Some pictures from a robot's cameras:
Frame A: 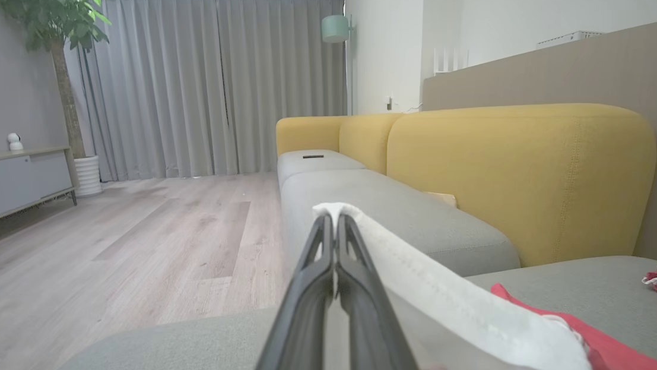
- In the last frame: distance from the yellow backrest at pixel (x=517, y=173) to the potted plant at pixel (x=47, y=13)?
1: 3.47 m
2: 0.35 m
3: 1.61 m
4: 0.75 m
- 1
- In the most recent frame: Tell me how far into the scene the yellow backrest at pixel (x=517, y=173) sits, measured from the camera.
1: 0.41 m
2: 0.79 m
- 2
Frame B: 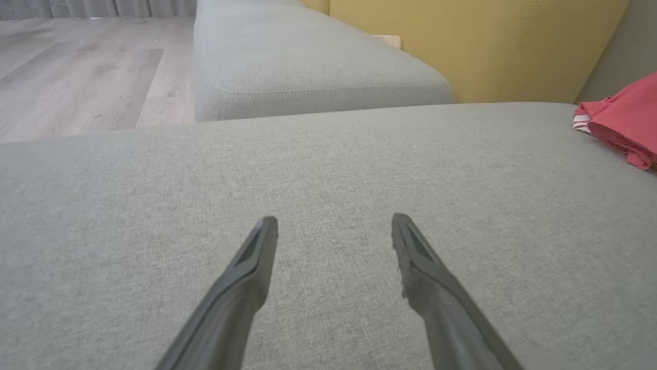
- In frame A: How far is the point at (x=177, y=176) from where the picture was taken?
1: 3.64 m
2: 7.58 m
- 1
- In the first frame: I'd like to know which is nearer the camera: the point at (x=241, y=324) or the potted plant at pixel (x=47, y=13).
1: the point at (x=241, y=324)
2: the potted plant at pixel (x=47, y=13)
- 1
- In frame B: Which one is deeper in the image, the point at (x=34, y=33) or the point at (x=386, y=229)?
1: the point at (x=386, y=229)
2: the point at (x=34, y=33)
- 2
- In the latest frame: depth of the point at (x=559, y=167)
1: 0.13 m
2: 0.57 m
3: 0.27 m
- 3
